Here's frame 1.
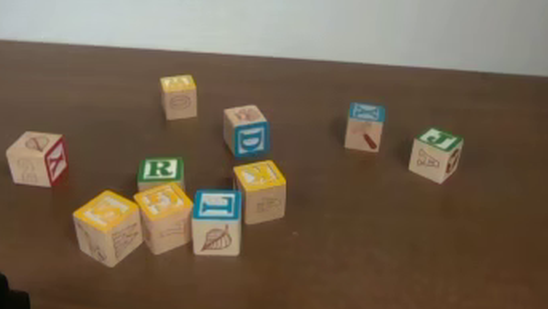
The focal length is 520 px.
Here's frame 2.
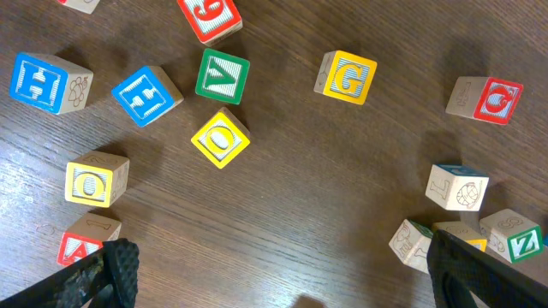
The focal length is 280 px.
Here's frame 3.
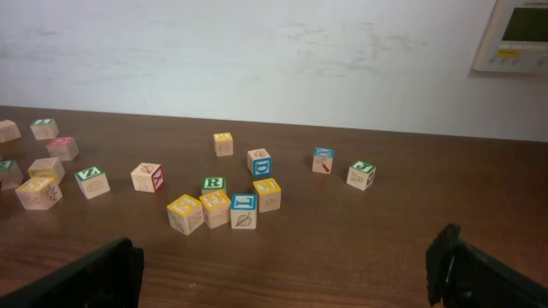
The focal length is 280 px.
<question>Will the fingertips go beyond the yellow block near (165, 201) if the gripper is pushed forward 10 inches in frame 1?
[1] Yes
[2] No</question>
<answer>1</answer>
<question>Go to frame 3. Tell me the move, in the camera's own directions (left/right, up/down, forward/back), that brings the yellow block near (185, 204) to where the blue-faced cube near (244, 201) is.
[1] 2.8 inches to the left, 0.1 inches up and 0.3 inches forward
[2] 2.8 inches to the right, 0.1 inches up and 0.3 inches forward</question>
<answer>2</answer>
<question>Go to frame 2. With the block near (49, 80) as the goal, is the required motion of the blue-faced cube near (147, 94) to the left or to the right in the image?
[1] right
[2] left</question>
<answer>2</answer>
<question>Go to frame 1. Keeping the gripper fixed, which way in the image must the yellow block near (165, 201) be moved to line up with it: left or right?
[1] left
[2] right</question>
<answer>2</answer>
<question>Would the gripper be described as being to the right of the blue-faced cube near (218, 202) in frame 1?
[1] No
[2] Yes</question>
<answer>2</answer>
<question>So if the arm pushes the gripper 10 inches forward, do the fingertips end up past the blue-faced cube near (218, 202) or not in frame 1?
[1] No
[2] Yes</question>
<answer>2</answer>
